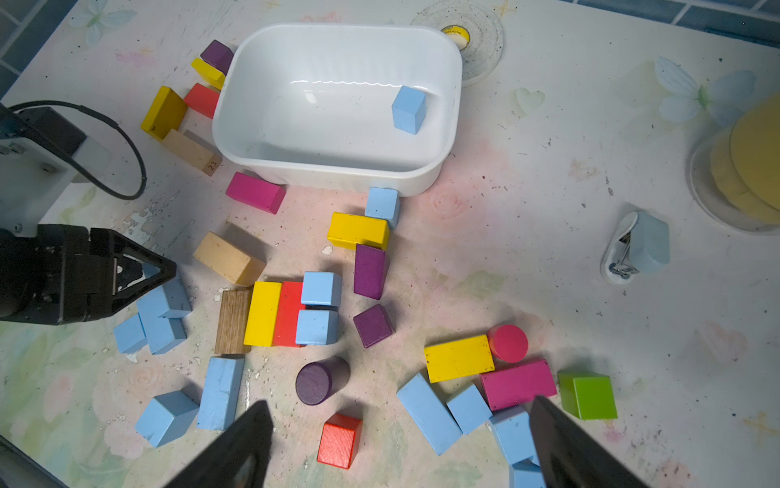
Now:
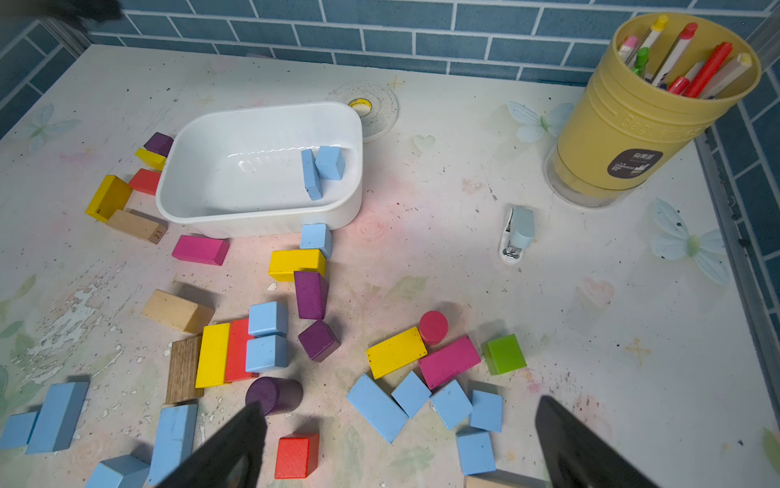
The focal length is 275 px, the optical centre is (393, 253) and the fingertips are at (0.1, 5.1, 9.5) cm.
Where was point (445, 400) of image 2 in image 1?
[510, 431]
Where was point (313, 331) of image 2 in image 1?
[370, 317]
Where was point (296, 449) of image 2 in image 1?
[340, 438]
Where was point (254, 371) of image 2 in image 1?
[304, 343]
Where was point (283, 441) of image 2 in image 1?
[328, 427]
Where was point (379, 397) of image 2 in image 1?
[433, 404]
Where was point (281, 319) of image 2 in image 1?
[336, 292]
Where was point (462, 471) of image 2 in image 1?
out of view
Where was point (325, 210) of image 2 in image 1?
[401, 178]
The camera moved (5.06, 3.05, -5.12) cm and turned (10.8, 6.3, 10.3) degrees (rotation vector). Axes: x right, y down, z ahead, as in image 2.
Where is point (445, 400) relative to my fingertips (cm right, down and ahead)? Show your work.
Match in image 1: (510, 431)
Lens distortion: small
With the camera's turn undone = (510, 431) rotated by (-10.8, -6.3, -10.3) degrees = (527, 478)
Disparity in x = 527 − 445 = 82 px
Pixels from centre = 527 − 393 = 134 px
Depth = (focal length × move right − pixels from centre × move ahead) / disparity = (275 × 5.06 − 134 × (-5.12)) / 82 = (1391.5 − (-686.08)) / 82 = 2077.58 / 82 = 25.3 cm
Right of the camera ≈ 4.8 cm
Down from the camera ≈ 12.7 cm
From the fingertips = (right, down, depth) − fingertips = (4.8, 12.7, 25.3) − (0.1, 5.1, 9.5) = (4.7, 7.6, 15.8) cm
Between the fingers? no
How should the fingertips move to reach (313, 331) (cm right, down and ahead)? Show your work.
Match in image 1: (370, 317)
Lens distortion: small
With the camera's turn undone = (370, 317) rotated by (-10.8, -6.3, -10.3) degrees = (354, 382)
Disparity in y = 382 − 331 = 51 px
Pixels from centre = 382 − 253 = 129 px
Depth = (focal length × move down − pixels from centre × move ahead) / disparity = (275 × 3.05 − 129 × (-5.12)) / 51 = (838.75 − (-660.48)) / 51 = 1499.23 / 51 = 29.4 cm
Right of the camera ≈ -8.6 cm
Down from the camera ≈ 7.8 cm
From the fingertips = (right, down, depth) − fingertips = (-8.6, 7.8, 29.4) − (0.1, 5.1, 9.5) = (-8.7, 2.7, 19.9) cm
Between the fingers? no
